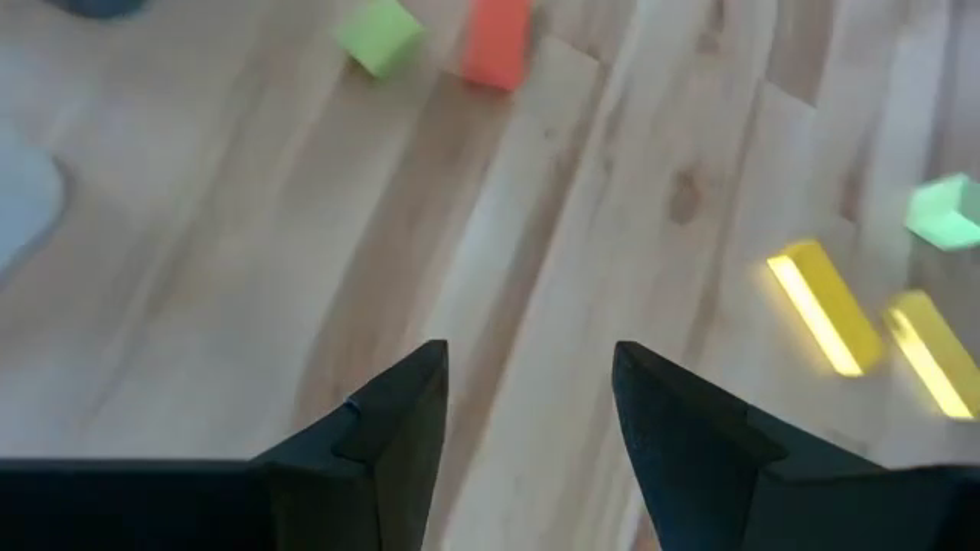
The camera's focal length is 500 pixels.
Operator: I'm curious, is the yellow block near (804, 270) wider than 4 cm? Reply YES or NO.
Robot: NO
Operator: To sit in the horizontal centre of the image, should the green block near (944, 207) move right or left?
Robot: left
